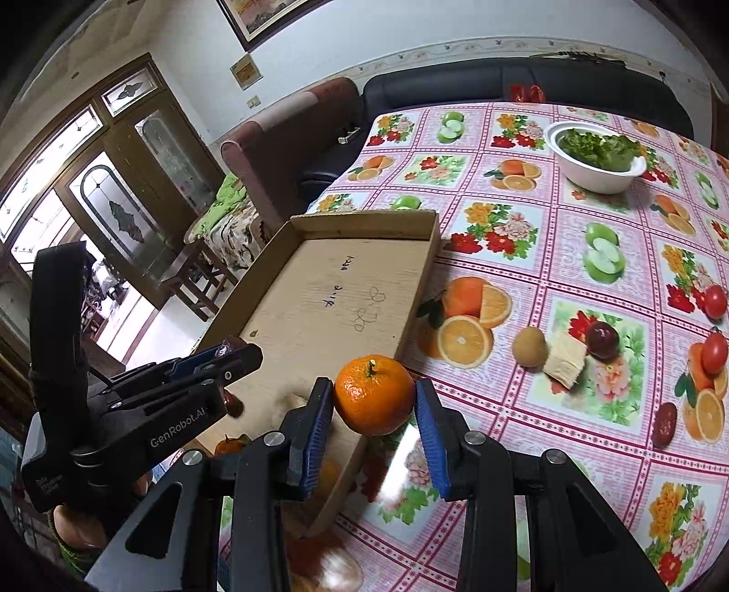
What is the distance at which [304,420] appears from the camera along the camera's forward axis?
0.089m

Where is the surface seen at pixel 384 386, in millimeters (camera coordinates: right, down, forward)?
(5, 29, 109)

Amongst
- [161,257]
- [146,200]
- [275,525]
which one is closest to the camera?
[275,525]

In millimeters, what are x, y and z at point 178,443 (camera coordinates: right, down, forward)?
(-81, 54, 87)

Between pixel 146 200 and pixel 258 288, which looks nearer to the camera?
pixel 258 288

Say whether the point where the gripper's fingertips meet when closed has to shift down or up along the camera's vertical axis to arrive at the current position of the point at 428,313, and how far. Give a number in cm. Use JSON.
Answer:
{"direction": "up", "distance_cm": 3.6}

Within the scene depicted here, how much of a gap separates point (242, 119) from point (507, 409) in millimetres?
3001

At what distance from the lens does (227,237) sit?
1.709m

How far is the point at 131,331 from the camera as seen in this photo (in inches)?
93.98

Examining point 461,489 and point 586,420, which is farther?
point 586,420

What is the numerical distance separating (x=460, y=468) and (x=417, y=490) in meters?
0.113

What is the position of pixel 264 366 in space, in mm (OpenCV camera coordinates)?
(-106, 52, 258)

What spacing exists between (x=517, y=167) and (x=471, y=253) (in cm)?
19.3

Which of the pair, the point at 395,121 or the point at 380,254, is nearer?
the point at 380,254

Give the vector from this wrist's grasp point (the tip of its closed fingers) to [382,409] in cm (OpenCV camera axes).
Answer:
(0.3, 0.1, -2.3)

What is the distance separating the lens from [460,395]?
187 millimetres

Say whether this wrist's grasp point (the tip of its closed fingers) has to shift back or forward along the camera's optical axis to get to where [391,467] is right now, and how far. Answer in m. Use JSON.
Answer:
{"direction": "forward", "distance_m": 0.042}

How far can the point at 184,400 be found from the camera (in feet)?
0.314

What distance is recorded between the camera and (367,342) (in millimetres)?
237

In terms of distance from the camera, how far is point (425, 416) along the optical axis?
99 mm

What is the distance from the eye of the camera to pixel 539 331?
0.171 meters

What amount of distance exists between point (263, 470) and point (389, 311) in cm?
19.8

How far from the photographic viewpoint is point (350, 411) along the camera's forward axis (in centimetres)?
10.9

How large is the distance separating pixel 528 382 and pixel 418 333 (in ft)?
0.324

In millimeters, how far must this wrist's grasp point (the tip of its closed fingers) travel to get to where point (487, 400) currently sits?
97

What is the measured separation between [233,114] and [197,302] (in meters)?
1.887

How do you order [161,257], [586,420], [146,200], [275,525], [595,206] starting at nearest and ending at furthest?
[275,525], [586,420], [595,206], [146,200], [161,257]
